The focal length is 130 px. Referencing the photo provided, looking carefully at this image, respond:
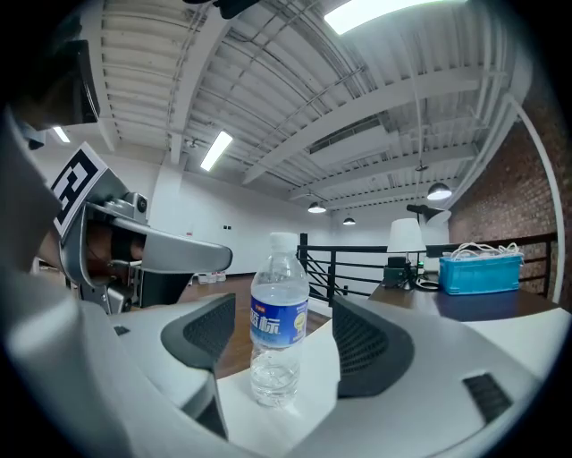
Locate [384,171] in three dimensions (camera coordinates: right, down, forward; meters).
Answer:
(2.176, -1.244, 2.436)

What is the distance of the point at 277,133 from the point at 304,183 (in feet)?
6.700

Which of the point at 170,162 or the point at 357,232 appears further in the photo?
the point at 357,232

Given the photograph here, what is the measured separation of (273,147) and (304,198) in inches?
106.59

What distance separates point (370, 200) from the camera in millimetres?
4022

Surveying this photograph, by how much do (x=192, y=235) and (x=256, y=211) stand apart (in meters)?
1.739

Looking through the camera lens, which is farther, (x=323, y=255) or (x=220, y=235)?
(x=323, y=255)

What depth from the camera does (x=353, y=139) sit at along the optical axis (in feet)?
5.642

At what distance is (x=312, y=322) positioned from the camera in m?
1.506

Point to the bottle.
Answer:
(279, 318)

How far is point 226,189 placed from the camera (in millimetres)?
3177

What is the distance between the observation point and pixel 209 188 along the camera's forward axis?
2913 mm

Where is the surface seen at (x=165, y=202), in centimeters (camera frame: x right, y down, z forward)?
(-244.8, -51.9, 219.6)

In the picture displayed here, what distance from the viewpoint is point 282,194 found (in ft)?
14.127

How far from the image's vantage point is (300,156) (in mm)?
2705

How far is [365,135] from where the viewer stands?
1595 millimetres

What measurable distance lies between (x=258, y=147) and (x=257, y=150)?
0.390 feet

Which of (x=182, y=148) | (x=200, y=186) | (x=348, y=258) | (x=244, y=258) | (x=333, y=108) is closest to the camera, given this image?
(x=333, y=108)
